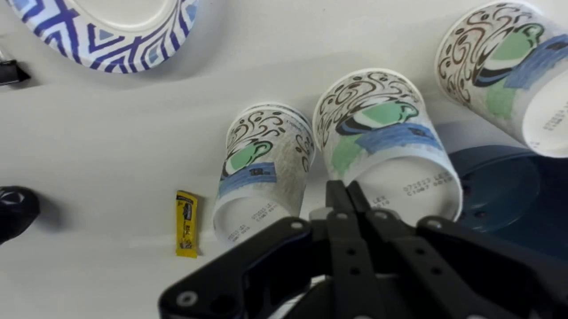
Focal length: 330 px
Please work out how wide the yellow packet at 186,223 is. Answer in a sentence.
From the image, the width of the yellow packet at 186,223 is estimated at 30mm.

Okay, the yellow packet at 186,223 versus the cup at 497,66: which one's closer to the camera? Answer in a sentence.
Between the yellow packet at 186,223 and the cup at 497,66, the one that comes first in depth is the cup.

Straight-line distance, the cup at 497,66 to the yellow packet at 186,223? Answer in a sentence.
From the cup at 497,66 to the yellow packet at 186,223 it is 349mm.

